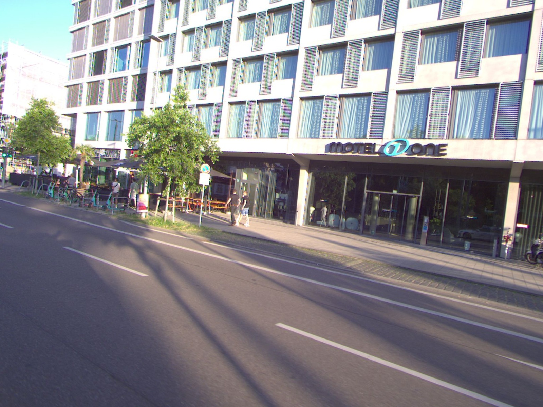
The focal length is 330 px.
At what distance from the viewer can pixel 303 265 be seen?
9.96m

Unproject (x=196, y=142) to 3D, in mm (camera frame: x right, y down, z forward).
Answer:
(-3207, -2522, 14787)

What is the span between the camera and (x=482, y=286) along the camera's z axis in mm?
9302

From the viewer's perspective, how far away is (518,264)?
1366 cm

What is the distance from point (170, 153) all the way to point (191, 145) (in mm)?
1465

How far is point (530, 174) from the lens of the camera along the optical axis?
14962mm

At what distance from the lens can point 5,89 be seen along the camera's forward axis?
6037 centimetres

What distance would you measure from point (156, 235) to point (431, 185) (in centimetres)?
4511

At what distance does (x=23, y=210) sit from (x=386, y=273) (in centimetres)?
1530

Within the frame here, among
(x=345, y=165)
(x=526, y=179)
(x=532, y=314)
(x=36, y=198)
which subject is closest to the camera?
(x=532, y=314)

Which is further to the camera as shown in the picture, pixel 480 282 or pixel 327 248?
pixel 327 248

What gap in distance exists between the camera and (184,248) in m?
10.3

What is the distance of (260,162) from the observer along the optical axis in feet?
79.6

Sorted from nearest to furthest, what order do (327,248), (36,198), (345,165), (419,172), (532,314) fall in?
(532,314), (327,248), (419,172), (345,165), (36,198)

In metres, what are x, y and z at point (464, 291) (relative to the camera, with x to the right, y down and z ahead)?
(5.13, 2.24, 8.52)

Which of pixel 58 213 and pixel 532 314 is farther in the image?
pixel 58 213

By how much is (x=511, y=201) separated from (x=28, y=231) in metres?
18.7

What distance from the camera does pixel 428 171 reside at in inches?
693

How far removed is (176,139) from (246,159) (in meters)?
10.0

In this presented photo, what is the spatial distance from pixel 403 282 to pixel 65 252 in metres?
8.14

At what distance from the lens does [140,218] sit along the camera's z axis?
55.4 ft

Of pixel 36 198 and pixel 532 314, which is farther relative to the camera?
pixel 36 198

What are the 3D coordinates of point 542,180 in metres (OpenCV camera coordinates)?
(12.49, -1.02, 14.71)
